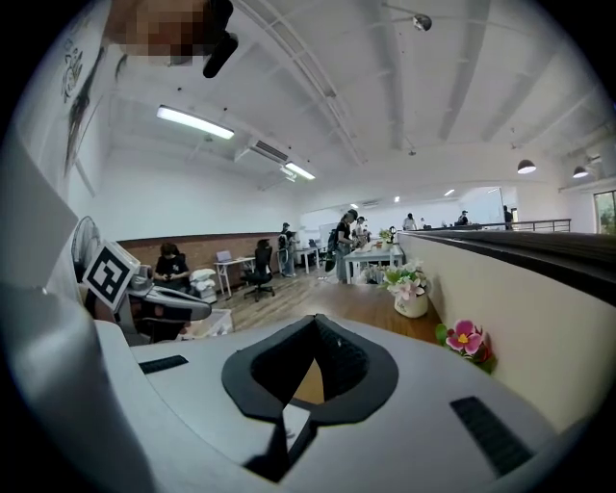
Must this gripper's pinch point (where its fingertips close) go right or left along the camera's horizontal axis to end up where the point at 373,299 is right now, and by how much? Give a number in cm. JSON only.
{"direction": "right", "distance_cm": 27.8}

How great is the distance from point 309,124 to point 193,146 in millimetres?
2513

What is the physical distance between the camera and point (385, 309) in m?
0.518

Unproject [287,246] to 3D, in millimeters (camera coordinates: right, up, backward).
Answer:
(-799, -47, -4061)

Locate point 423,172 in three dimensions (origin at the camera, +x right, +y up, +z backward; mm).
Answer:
(3204, 2135, -3479)

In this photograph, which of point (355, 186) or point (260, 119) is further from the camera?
point (355, 186)

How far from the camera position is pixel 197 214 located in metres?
2.567

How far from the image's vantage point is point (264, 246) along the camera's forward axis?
2621 mm

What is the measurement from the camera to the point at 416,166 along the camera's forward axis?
3.520 meters

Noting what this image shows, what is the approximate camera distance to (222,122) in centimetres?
178.5

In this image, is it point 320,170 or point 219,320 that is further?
point 320,170

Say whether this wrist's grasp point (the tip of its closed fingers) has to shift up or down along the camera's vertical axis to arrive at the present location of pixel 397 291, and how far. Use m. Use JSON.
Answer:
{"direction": "down", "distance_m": 0.094}

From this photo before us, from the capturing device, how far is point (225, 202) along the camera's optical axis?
314.8 centimetres

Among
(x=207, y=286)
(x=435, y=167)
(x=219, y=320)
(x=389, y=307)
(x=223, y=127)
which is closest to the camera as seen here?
(x=389, y=307)

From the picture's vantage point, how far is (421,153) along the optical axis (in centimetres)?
333.0

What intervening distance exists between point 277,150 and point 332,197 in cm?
273.0

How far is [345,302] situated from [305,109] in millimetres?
3249

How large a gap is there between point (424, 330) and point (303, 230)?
533.8cm

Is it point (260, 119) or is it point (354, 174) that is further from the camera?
point (354, 174)

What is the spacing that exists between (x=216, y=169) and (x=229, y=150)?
650 mm

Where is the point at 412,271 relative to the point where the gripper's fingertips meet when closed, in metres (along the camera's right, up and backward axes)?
(0.323, -0.034, -0.312)

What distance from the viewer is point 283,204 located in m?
4.876

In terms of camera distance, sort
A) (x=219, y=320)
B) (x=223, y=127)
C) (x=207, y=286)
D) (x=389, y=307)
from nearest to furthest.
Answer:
(x=389, y=307)
(x=219, y=320)
(x=223, y=127)
(x=207, y=286)

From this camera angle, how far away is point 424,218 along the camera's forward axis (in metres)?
3.900

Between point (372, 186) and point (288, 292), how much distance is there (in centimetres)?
401.1

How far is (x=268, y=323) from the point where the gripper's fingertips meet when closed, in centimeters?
207.0

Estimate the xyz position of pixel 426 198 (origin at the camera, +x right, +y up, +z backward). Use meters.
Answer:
(3.376, 1.383, -3.659)
